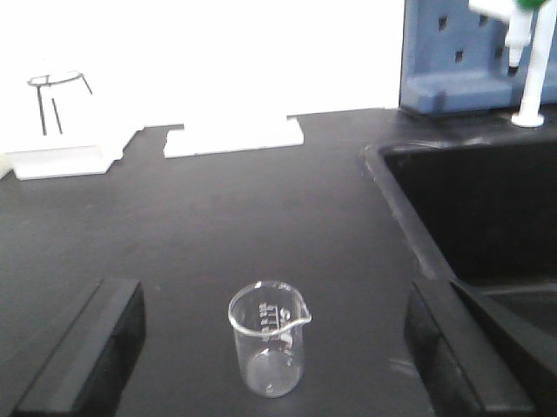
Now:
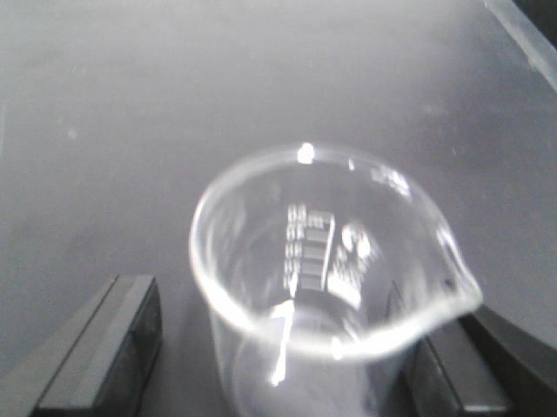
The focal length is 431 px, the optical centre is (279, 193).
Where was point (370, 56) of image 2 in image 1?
[307, 222]
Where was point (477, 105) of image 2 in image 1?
[359, 245]
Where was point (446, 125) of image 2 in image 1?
[342, 258]
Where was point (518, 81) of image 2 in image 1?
[383, 228]
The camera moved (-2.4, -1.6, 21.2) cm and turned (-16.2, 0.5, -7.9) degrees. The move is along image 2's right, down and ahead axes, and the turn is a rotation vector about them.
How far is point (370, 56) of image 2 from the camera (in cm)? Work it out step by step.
In image 1: (307, 222)
Lens distortion: small
With the camera's turn undone = (307, 222) rotated by (16.2, -0.5, 7.9) degrees = (308, 102)
Disparity in x = 308 - 370 = -62 px
Pixels from centre = 308 - 279 = 29 px
Depth = (focal length × move right - pixels from centre × move ahead) / disparity = (431 × (-2.4) - 29 × 21.2) / (-62) = (-1034.4 - 614.8) / (-62) = -1649.2 / (-62) = 26.6 cm
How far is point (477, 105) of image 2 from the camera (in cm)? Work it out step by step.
In image 1: (359, 245)
Lens distortion: small
With the camera's turn undone = (359, 245) rotated by (16.2, -0.5, 7.9) degrees = (356, 133)
Disparity in x = 356 - 477 = -121 px
Pixels from centre = 356 - 279 = 77 px
Depth = (focal length × move right - pixels from centre × move ahead) / disparity = (431 × (-2.4) - 77 × 21.2) / (-121) = (-1034.4 - 1632.4) / (-121) = -2666.8 / (-121) = 22.0 cm
